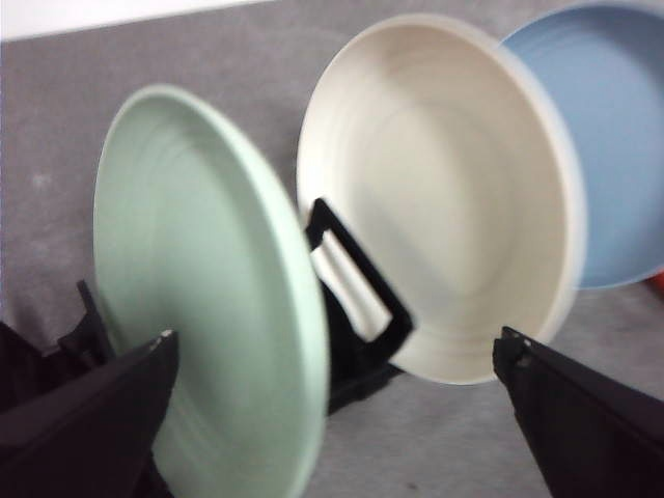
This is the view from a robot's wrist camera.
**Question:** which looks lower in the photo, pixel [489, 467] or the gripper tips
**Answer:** pixel [489, 467]

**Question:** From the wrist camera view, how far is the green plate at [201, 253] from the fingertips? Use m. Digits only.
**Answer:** 0.137

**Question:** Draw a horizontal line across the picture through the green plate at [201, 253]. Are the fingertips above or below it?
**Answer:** below

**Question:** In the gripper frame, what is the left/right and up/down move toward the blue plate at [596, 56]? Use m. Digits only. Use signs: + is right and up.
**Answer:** (0.188, 0.083)

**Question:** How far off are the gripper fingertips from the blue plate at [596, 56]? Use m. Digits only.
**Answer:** 0.330

